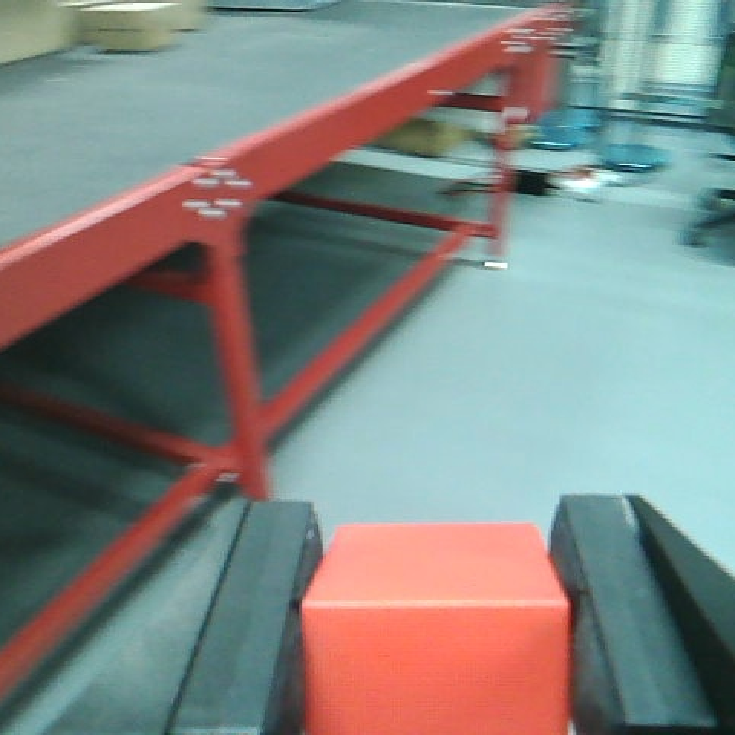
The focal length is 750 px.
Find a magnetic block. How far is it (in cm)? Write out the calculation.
Position in the image: (435, 623)
Opposite edges: (303, 629), (567, 629)
Span in pixels = 567 − 303 = 264 px
True span ≈ 3.4 cm
Distance from the camera = focal length × true span ÷ span in pixels = 750 × 3.4 ÷ 264 = 9.7 cm
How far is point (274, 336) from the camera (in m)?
2.169
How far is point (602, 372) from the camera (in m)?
1.966
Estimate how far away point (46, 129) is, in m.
1.274
